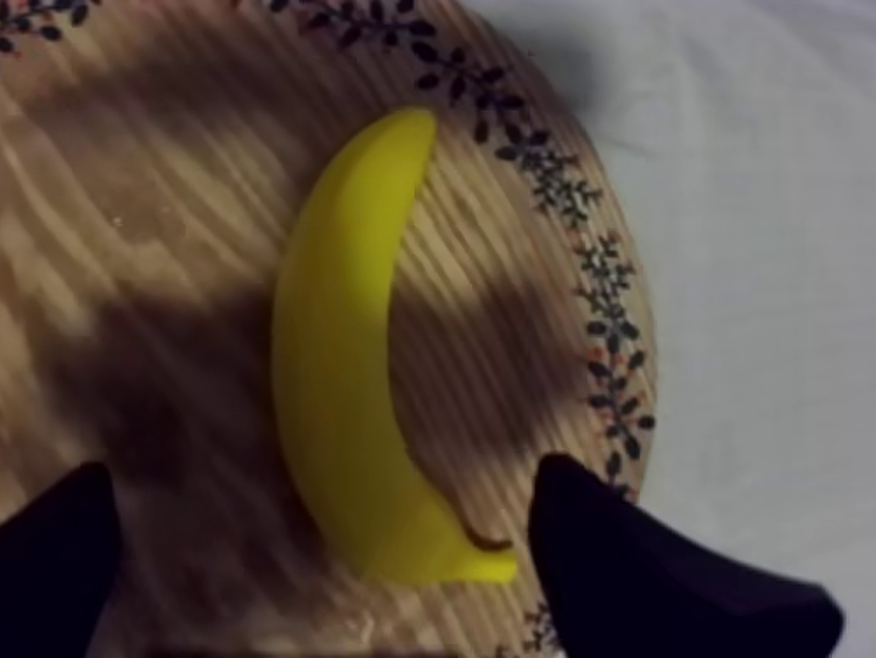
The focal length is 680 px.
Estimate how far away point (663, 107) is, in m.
0.210
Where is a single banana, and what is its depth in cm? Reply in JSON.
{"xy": [348, 385], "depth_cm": 17.3}
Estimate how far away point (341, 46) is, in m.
0.190
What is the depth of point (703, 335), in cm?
22.1
